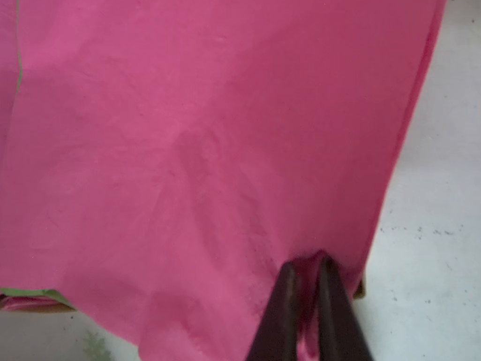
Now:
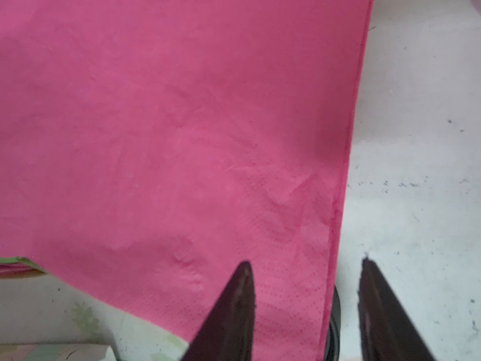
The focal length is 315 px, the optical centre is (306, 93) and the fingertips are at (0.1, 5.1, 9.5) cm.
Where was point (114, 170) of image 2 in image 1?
[153, 205]
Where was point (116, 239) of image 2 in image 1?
[148, 281]
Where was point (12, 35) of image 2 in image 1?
[56, 64]
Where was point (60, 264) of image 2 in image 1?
[89, 301]
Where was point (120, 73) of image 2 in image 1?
[170, 112]
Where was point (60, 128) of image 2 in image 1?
[101, 161]
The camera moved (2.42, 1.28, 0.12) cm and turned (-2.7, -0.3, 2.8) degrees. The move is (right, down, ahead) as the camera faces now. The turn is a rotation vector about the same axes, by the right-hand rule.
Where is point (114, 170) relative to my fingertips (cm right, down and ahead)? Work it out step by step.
Match in image 1: (153, 205)
Lens distortion: small
Corrected for the turn = (153, 205) rotated by (2.7, 0.3, -2.8) degrees = (163, 195)
Parallax in x = 163 - 114 = 49 px
Pixels from centre = 163 - 306 = -143 px
Depth = (focal length * move right - pixels from centre * move ahead) / parallax = (315 * 2.42 - (-143) * 0.12) / 49 = (762.3 - (-17.16)) / 49 = 779.46 / 49 = 15.9 cm
Right of the camera ~ -9.7 cm
Down from the camera ~ 3.6 cm
From the fingertips = (right, down, depth) - fingertips = (-9.7, 3.6, 15.9) - (0.1, 5.1, 9.5) = (-9.8, -1.5, 6.4) cm
Between the fingers? no
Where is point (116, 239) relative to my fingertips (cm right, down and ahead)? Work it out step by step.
Match in image 1: (148, 281)
Lens distortion: small
Corrected for the turn = (148, 281) rotated by (2.7, 0.3, -2.8) degrees = (163, 268)
Parallax in x = 163 - 116 = 47 px
Pixels from centre = 163 - 306 = -143 px
Depth = (focal length * move right - pixels from centre * move ahead) / parallax = (315 * 2.42 - (-143) * 0.12) / 47 = (762.3 - (-17.16)) / 47 = 779.46 / 47 = 16.6 cm
Right of the camera ~ -10.0 cm
Down from the camera ~ 7.1 cm
From the fingertips = (right, down, depth) - fingertips = (-10.0, 7.1, 16.6) - (0.1, 5.1, 9.5) = (-10.1, 2.0, 7.1) cm
Between the fingers? no
